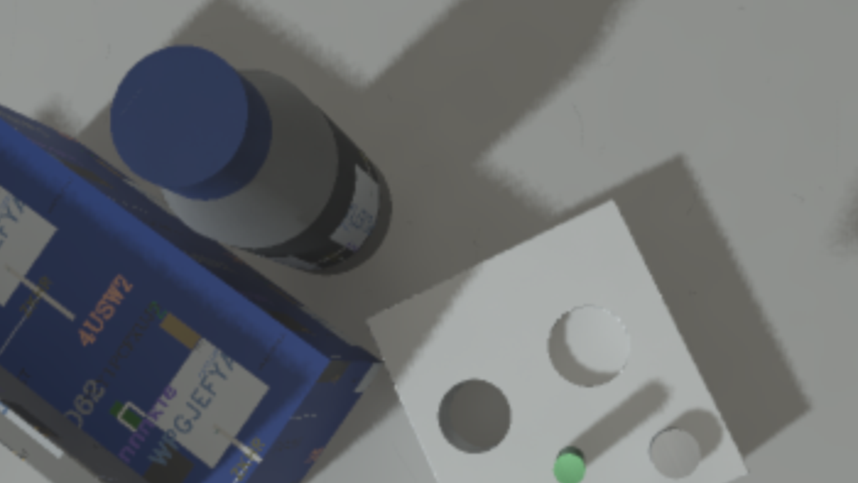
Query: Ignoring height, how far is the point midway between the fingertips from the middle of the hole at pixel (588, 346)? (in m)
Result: roughly 0.043 metres
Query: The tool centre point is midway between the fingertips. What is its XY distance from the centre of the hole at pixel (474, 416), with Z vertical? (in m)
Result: roughly 0.026 metres
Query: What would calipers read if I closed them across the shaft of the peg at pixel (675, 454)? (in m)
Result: roughly 0.013 metres
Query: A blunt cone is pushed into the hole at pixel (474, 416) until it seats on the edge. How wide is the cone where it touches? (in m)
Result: roughly 0.021 metres
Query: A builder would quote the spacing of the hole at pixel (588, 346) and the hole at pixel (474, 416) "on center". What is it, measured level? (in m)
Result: roughly 0.038 metres
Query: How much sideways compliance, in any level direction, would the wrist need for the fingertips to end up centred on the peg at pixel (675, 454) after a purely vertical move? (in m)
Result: roughly 0.041 metres
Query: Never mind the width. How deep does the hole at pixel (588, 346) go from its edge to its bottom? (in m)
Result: roughly 0.005 metres
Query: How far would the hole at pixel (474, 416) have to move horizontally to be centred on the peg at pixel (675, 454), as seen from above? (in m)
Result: roughly 0.057 metres
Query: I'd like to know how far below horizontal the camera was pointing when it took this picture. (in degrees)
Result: roughly 75 degrees
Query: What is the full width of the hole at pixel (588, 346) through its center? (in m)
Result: roughly 0.023 metres
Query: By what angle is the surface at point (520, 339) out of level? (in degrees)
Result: roughly 0 degrees
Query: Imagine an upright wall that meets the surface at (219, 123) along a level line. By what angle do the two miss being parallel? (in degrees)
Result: roughly 90 degrees
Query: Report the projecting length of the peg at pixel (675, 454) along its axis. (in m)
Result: roughly 0.007 metres
